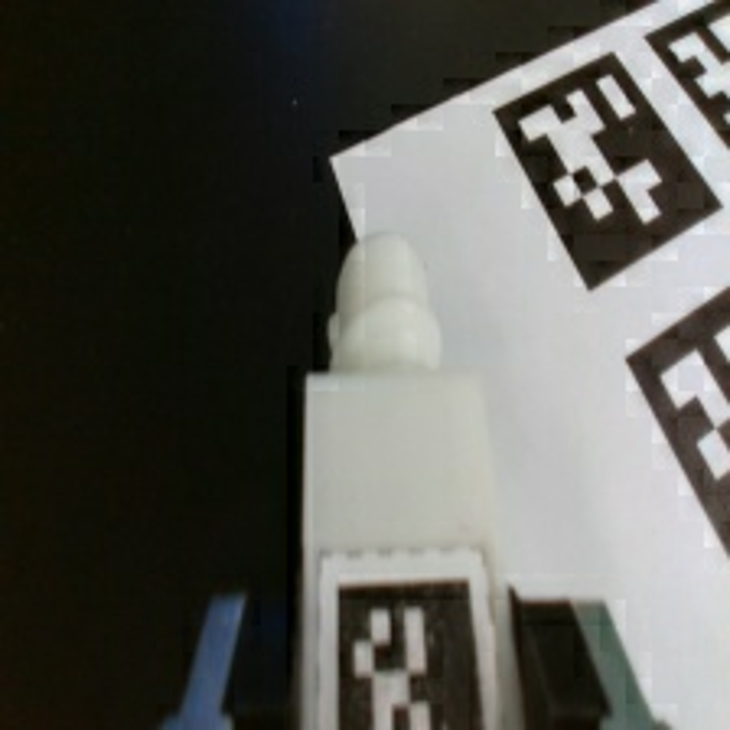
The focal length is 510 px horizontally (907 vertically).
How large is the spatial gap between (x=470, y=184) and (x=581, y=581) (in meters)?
0.073

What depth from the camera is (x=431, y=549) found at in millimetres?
81

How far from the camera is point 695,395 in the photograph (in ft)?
0.411

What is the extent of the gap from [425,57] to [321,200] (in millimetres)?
54

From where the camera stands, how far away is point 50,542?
11.2 cm

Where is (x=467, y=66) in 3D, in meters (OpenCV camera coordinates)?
(0.033, -0.056, 0.176)

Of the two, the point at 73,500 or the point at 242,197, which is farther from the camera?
the point at 242,197

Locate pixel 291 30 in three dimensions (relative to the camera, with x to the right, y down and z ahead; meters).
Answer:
(-0.028, -0.066, 0.185)

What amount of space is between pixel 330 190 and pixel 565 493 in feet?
0.266

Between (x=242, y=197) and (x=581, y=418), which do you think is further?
(x=242, y=197)

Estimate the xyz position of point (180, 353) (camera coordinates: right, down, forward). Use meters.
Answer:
(-0.048, -0.001, 0.131)

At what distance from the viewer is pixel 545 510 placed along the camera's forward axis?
11.4 cm

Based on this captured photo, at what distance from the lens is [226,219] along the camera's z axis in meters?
0.149

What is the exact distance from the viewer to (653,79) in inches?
6.80

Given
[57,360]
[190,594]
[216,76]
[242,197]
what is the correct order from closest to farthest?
[190,594] < [57,360] < [242,197] < [216,76]

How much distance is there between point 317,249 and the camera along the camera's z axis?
14.4 centimetres

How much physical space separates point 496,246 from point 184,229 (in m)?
0.089

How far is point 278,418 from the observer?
0.123 meters

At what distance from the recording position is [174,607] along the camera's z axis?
107 millimetres

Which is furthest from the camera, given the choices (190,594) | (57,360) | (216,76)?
(216,76)

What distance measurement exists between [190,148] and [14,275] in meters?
0.052

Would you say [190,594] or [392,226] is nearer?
[190,594]

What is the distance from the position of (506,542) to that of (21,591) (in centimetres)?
10.3
